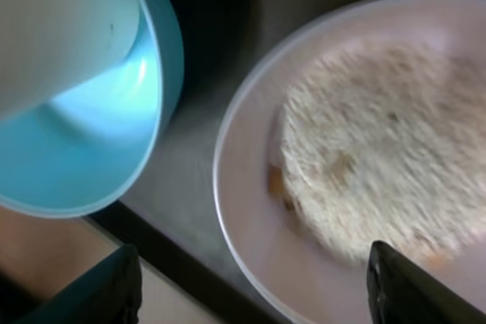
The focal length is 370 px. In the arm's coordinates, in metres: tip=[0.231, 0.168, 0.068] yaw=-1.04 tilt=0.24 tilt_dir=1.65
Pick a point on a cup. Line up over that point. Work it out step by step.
Cup: pixel (15, 10)
Spot straight below the gripper: (285, 163)
Offset right in the image ≈ -0.051 m
Offset up in the image ≈ 0.065 m
Image right, in the arm's axes = (cos(yaw), sin(yaw)) = (cos(-1.04), sin(-1.04)) = (0.506, -0.862)
Image up, in the arm's axes = (-sin(yaw), cos(yaw)) = (0.862, 0.506)
Move = offset right · image right + offset up · image up = -0.051 · (0.506, -0.862) + 0.065 · (0.862, 0.506) = (0.030, 0.077) m
Target = tip + move = (0.231, 0.168) + (0.030, 0.077) = (0.261, 0.245) m
Distance to move = √(0.030² + 0.077²) = 0.083 m
Already lined up (within 0.02 m)? 0.083 ≥ 0.02, so no
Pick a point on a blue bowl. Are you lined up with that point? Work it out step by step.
Blue bowl: pixel (52, 161)
Spot straight below the gripper: (285, 163)
Offset right in the image ≈ -0.106 m
Offset up in the image ≈ -0.001 m
Image right, in the arm's axes = (cos(yaw), sin(yaw)) = (cos(-1.04), sin(-1.04)) = (0.506, -0.862)
Image up, in the arm's axes = (-sin(yaw), cos(yaw)) = (0.862, 0.506)
Move = offset right · image right + offset up · image up = -0.106 · (0.506, -0.862) + (-0.001) · (0.862, 0.506) = (-0.054, 0.091) m
Target = tip + move = (0.231, 0.168) + (-0.054, 0.091) = (0.177, 0.259) m
Distance to move = √((-0.054)² + 0.091²) = 0.106 m
Lined up (within 0.02 m)? 0.106 ≥ 0.02, so no
